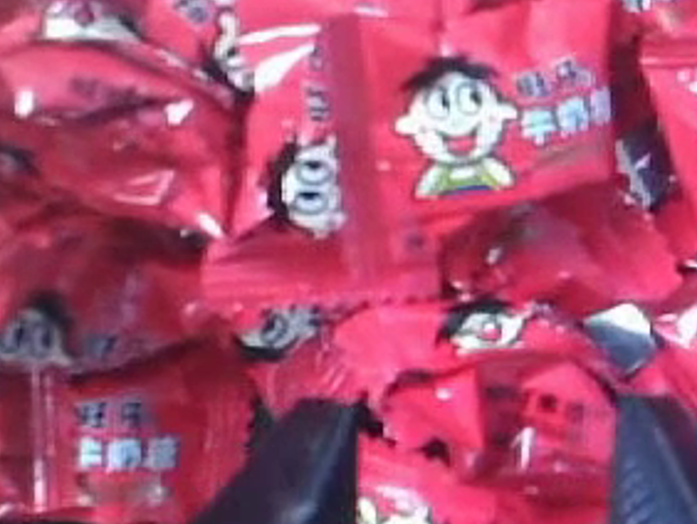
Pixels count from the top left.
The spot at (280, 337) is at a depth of sixteen centimetres.
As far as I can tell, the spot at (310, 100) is fourteen centimetres from the camera.
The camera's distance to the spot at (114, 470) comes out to sixteen centimetres.
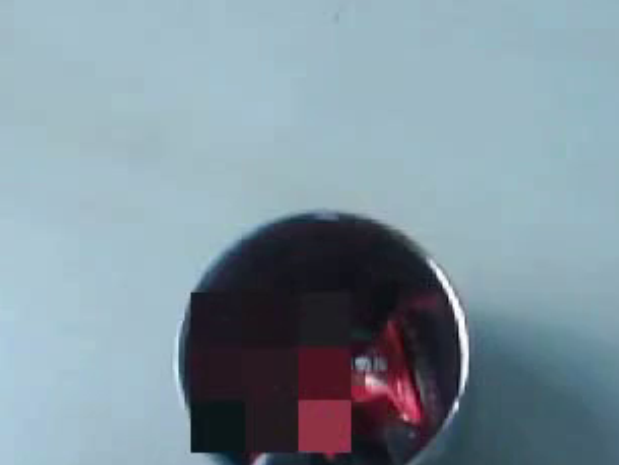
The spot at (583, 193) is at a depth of thirty-one centimetres.
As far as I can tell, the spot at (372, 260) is twenty-five centimetres from the camera.
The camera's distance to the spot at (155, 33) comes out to thirty-five centimetres.
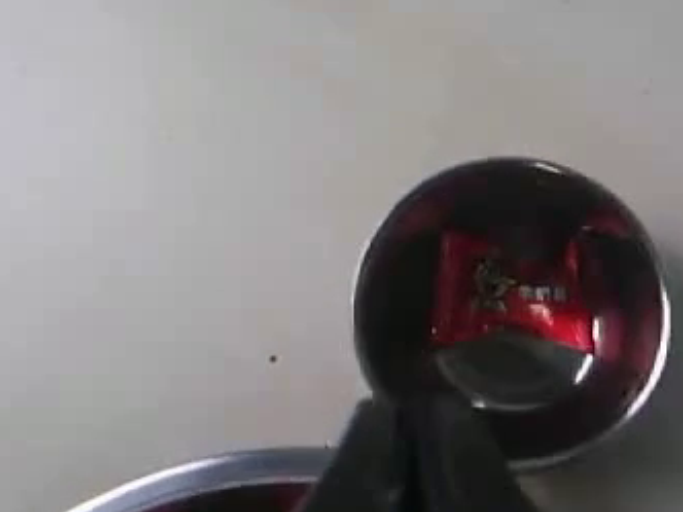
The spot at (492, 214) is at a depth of twenty-four centimetres.
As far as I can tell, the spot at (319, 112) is thirty centimetres from the camera.
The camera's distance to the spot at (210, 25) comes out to thirty-one centimetres.
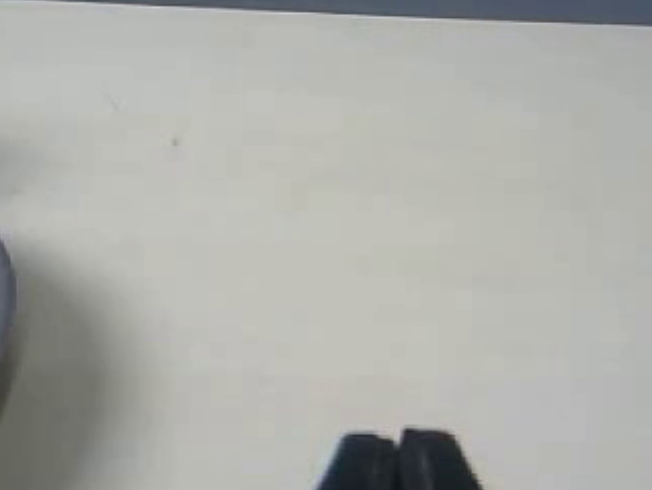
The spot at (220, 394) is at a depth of thirty-eight centimetres.
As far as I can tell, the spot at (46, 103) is fifty-six centimetres from the camera.
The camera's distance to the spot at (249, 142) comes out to fifty-three centimetres.
